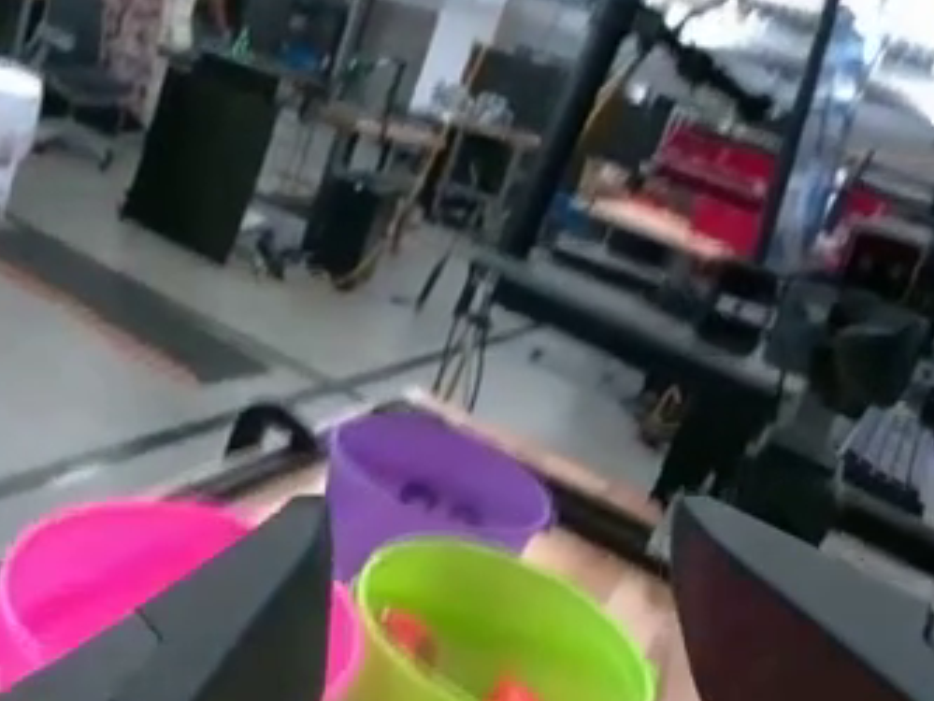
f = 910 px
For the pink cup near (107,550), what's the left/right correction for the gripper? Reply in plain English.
6.1 inches left, roughly.
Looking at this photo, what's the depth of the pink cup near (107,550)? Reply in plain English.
Somewhere near 16.3 inches.
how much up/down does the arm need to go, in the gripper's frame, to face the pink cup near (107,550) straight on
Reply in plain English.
6.3 inches down.
